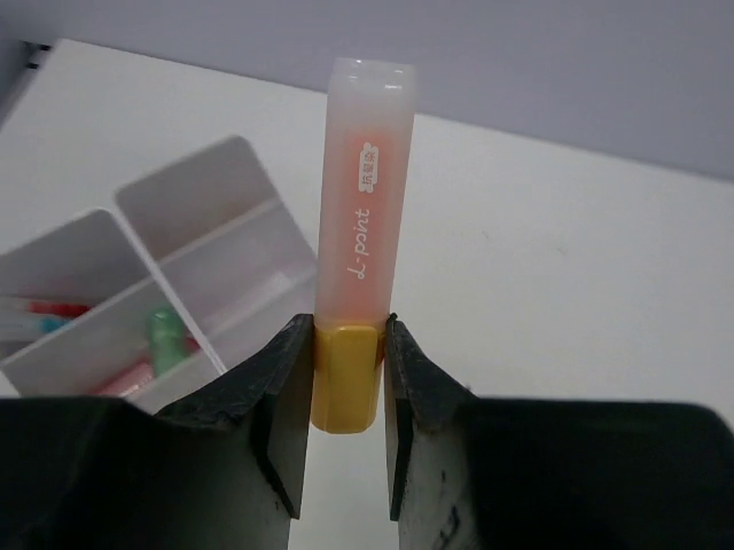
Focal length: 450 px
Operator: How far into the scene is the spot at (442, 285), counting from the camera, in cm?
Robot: Around 42.5 cm
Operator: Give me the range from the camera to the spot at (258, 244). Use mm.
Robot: Around 324 mm
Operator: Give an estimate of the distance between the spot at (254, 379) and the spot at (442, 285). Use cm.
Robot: Around 34.8 cm
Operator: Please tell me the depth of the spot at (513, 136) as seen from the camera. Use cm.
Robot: Around 51.8 cm
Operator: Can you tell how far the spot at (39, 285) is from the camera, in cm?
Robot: Around 27.3 cm
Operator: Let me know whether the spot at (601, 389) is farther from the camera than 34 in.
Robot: No
